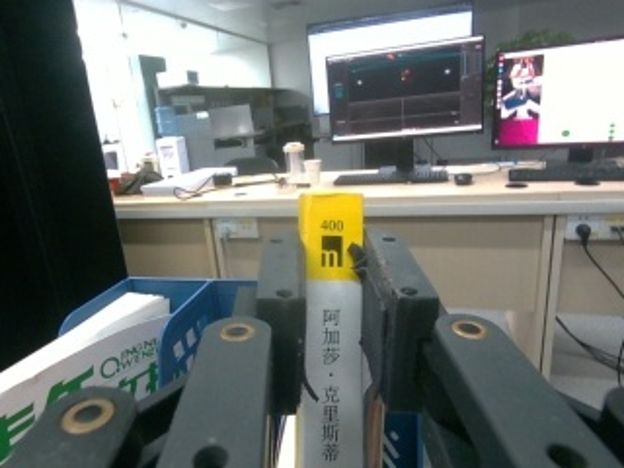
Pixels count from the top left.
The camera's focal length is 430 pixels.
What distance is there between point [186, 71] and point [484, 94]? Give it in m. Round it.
about 4.4 m
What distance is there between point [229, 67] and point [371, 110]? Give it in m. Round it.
about 3.9 m
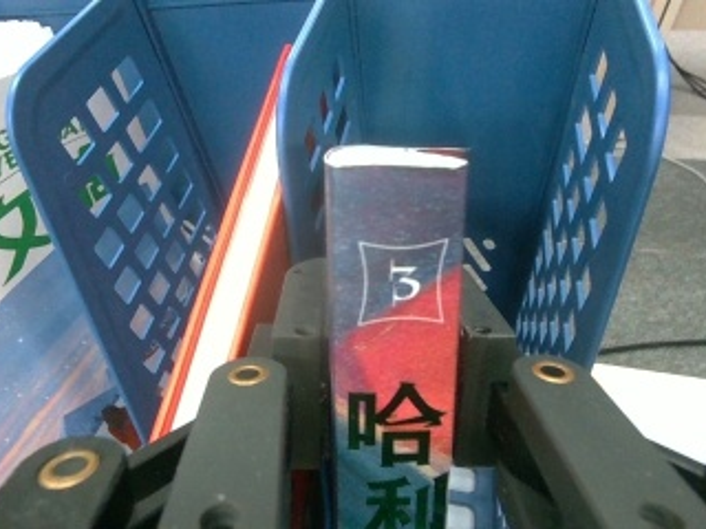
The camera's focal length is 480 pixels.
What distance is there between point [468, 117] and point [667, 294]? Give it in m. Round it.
about 1.2 m
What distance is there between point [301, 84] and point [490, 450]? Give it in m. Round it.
about 0.1 m
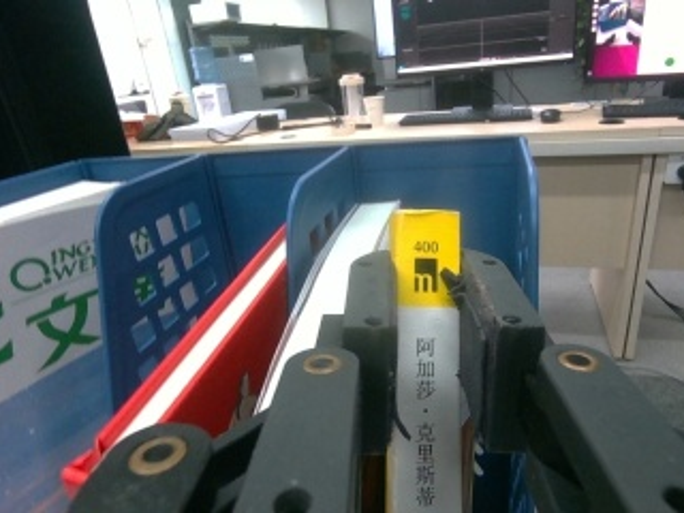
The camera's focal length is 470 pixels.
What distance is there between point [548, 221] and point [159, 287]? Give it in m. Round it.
about 1.3 m
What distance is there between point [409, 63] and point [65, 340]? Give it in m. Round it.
about 1.6 m
